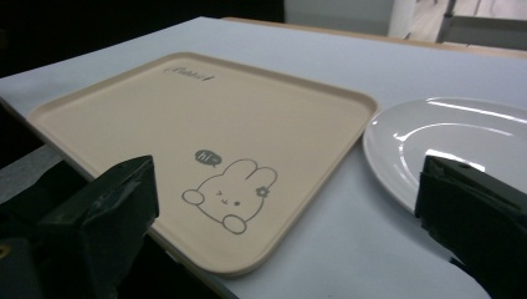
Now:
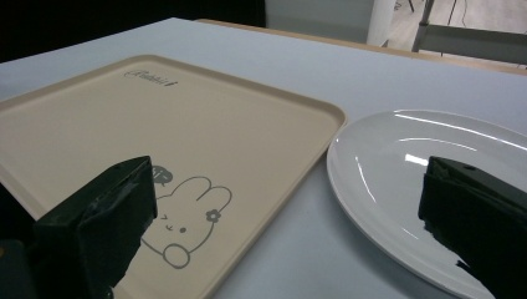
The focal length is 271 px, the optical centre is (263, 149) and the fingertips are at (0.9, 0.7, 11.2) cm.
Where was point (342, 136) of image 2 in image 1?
[378, 121]
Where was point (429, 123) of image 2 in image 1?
[462, 110]
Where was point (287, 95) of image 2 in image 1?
[319, 86]
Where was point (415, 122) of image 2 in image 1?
[449, 109]
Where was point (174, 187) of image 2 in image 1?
[224, 168]
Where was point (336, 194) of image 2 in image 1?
[375, 174]
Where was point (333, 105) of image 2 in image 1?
[365, 94]
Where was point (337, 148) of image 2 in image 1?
[374, 133]
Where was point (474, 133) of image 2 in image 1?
[509, 119]
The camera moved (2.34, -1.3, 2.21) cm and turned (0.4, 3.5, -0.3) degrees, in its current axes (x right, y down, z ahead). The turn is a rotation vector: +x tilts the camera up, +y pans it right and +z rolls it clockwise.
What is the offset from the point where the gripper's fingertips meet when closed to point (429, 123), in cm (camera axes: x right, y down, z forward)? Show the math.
In image 1: (462, 110)
Lens distortion: small
Without the rotation = (462, 110) rotated by (-0.4, -3.5, 0.3) degrees = (438, 114)
Shift in x = 438 - 429 = 9 px, too small to triangulate
Estimated depth ≈ 28.2 cm
Right of the camera ≈ 17.5 cm
Down from the camera ≈ -2.6 cm
From the fingertips = (right, down, depth) - fingertips = (17.5, -2.6, 28.2) - (0.9, 0.7, 11.2) = (16.6, -3.3, 17.0) cm
Between the fingers? no
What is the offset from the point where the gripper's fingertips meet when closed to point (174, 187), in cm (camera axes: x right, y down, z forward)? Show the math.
In image 1: (224, 168)
Lens distortion: small
Without the rotation = (224, 168) rotated by (-0.4, -3.5, 0.3) degrees = (207, 170)
Shift in x = 207 - 174 = 33 px
Pixels from centre = 207 - 263 = -56 px
Depth = (focal length * move right - pixels from centre * move ahead) / shift = (271 * 2.34 - (-56) * 2.21) / 33 = (634.14 - (-123.76)) / 33 = 757.9 / 33 = 23.0 cm
Right of the camera = (x - centre x) * depth / focal length = (174 - 263) * 23.0 / 271 = -7.6 cm
Down from the camera = (y - centre y) * depth / focal length = (187 - 149) * 23.0 / 271 = 3.2 cm
From the fingertips = (right, down, depth) - fingertips = (-7.6, 3.2, 23.0) - (0.9, 0.7, 11.2) = (-8.5, 2.5, 11.8) cm
Between the fingers? no
